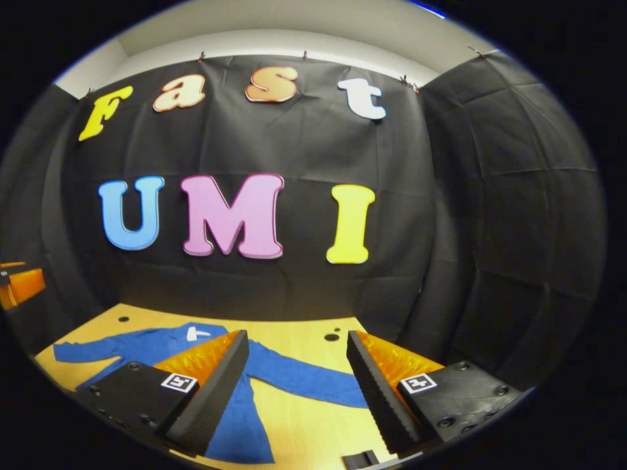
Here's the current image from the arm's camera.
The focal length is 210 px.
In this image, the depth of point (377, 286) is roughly 0.819 metres.
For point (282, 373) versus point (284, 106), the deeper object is point (284, 106).
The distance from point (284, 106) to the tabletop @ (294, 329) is 0.970 metres.
